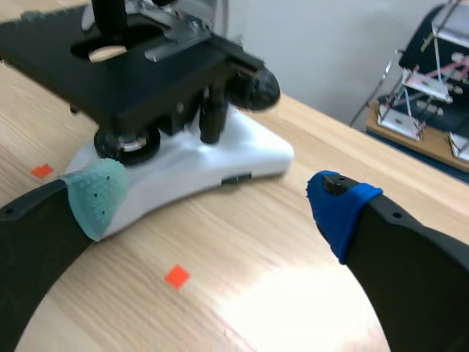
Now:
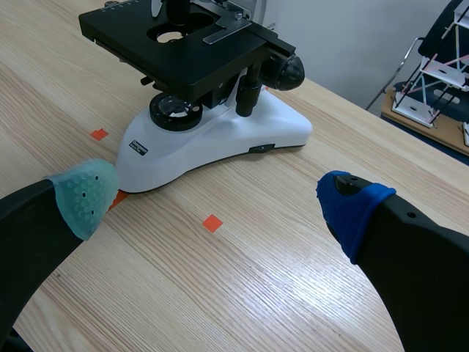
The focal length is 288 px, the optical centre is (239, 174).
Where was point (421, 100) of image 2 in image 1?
[406, 113]
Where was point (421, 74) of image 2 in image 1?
[404, 87]
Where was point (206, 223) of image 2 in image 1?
[169, 277]
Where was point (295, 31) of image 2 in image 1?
[274, 48]
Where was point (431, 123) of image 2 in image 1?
[418, 136]
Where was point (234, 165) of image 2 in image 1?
[205, 201]
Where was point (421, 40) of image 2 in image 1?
[400, 53]
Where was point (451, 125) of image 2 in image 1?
[438, 137]
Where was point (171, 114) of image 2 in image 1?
[120, 147]
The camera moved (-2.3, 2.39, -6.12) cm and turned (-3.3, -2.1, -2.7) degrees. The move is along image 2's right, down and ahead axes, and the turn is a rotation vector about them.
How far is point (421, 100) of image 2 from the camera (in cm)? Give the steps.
In image 1: (406, 113)
Lens distortion: small
Without the rotation = (406, 113) rotated by (3.3, 2.1, 2.7) degrees = (426, 102)
Parallax in x = 426 − 421 = 5 px, too small to triangulate
Depth ≈ 113.8 cm
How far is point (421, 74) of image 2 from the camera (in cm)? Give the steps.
In image 1: (404, 87)
Lens distortion: small
Without the rotation = (404, 87) rotated by (3.3, 2.1, 2.7) degrees = (426, 75)
Parallax in x = 426 − 421 = 5 px, too small to triangulate
Depth ≈ 97.0 cm
